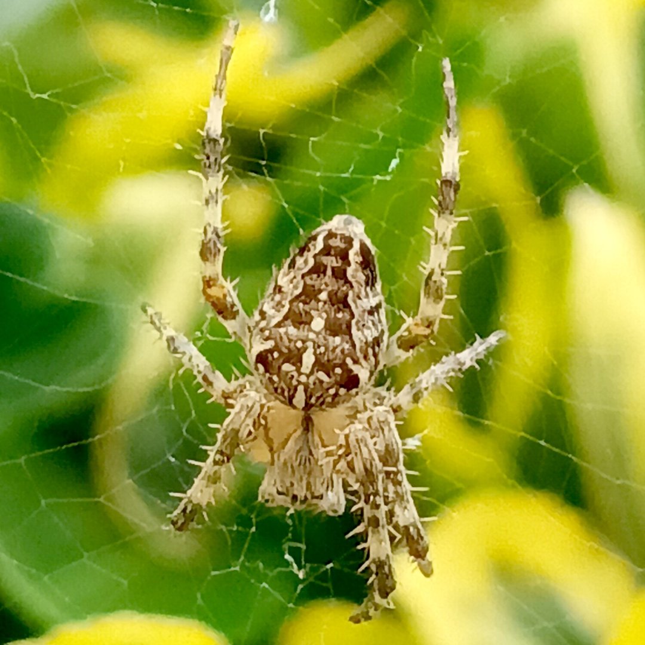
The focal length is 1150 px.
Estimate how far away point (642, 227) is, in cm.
5.5
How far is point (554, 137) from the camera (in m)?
0.056
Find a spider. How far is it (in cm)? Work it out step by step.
Location: (323, 364)
Opposite edges: (233, 21), (355, 621)
Size in the image = √((355 − 233)² + (621 − 21)²) = 612 px
True size ≈ 2.5 cm
Depth = focal length × true size / size in the image = 1150 × 2.5 / 612 = 4.7 cm
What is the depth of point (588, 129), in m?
0.056
